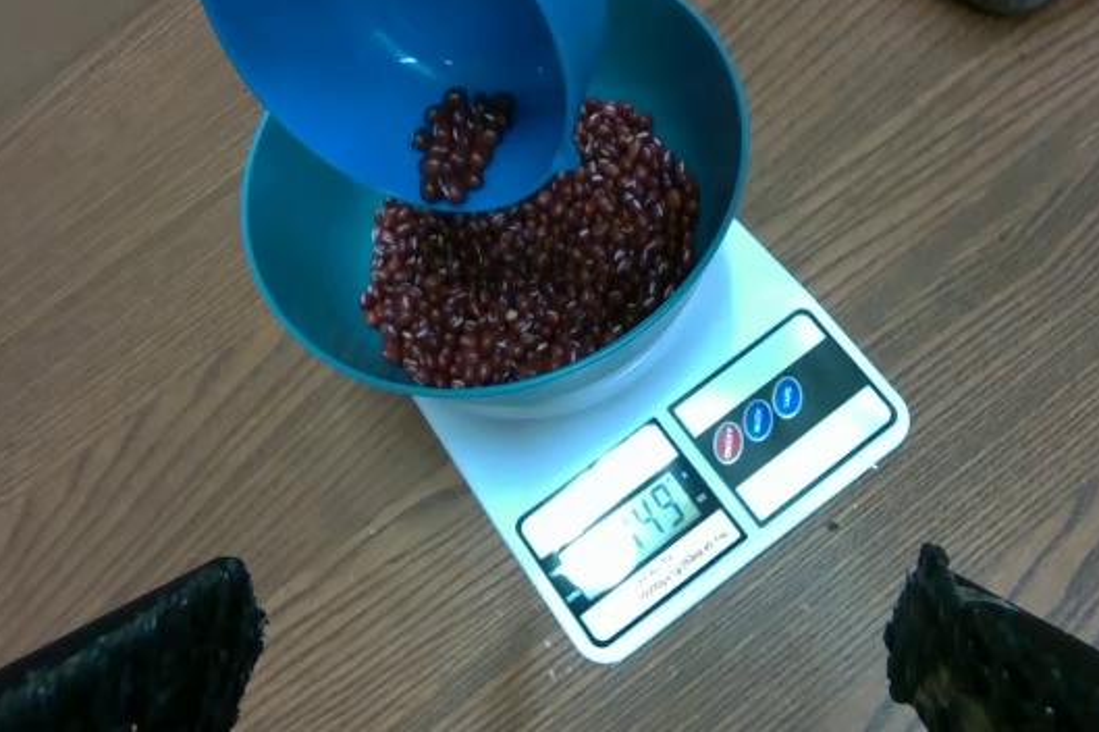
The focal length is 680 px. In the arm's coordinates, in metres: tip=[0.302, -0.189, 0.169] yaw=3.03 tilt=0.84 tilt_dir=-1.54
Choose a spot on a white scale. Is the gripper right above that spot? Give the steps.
White scale: pixel (642, 481)
Going straight down, the gripper lands at: (657, 615)
Error right in the picture ≈ -0.003 m
Error up in the picture ≈ 0.047 m
Picture right, in the arm's axes = (cos(yaw), sin(yaw)) = (cos(3.03), sin(3.03)) = (-0.994, 0.111)
Picture up, in the arm's axes = (-sin(yaw), cos(yaw)) = (-0.111, -0.994)
Move = error right × picture right + error up × picture up = -0.003 × (-0.994, 0.111) + 0.047 × (-0.111, -0.994) = (-0.002, -0.047) m
Goal = tip + move = (0.302, -0.189) + (-0.002, -0.047) = (0.300, -0.236) m
Distance to move = √((-0.002)² + (-0.047)²) = 0.047 m
Lined up (within 0.02 m)? 0.047 ≥ 0.02, so no
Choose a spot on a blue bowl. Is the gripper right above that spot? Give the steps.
Blue bowl: pixel (665, 65)
Going straight down, the gripper lands at: (657, 615)
Error right in the picture ≈ 0.014 m
Error up in the picture ≈ 0.188 m
Picture right, in the arm's axes = (cos(yaw), sin(yaw)) = (cos(3.03), sin(3.03)) = (-0.994, 0.111)
Picture up, in the arm's axes = (-sin(yaw), cos(yaw)) = (-0.111, -0.994)
Move = error right × picture right + error up × picture up = 0.014 × (-0.994, 0.111) + 0.188 × (-0.111, -0.994) = (-0.035, -0.185) m
Goal = tip + move = (0.302, -0.189) + (-0.035, -0.185) = (0.267, -0.374) m
Distance to move = √((-0.035)² + (-0.185)²) = 0.188 m
Lined up (within 0.02 m)? 0.188 ≥ 0.02, so no
